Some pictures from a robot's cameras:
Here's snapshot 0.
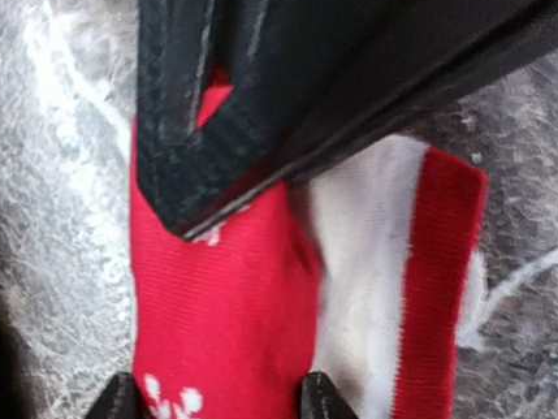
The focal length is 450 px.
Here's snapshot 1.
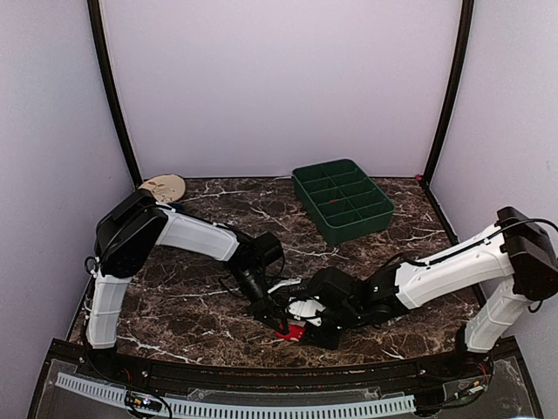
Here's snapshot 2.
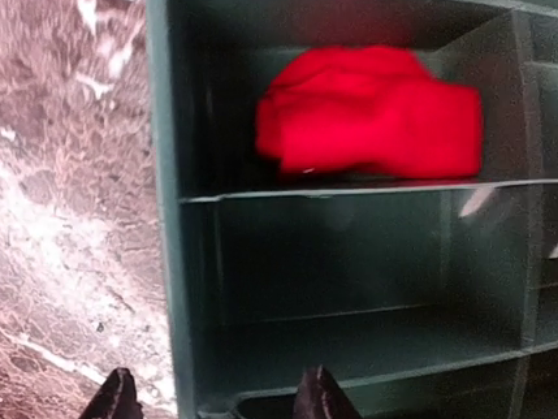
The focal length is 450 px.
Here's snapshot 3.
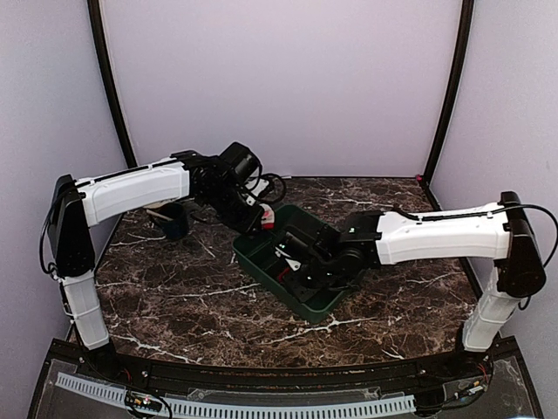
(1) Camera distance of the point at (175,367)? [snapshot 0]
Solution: 2.7 inches.
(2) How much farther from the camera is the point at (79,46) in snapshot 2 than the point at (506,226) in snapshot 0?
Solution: 2.6 inches.
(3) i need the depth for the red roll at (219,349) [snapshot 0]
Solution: 2.7 inches.
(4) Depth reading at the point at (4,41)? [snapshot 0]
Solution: 3.7 inches.
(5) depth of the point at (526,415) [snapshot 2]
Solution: 7.2 inches.
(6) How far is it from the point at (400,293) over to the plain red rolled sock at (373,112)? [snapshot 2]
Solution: 3.5 inches.
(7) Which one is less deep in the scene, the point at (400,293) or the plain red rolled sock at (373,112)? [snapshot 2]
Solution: The plain red rolled sock at (373,112).
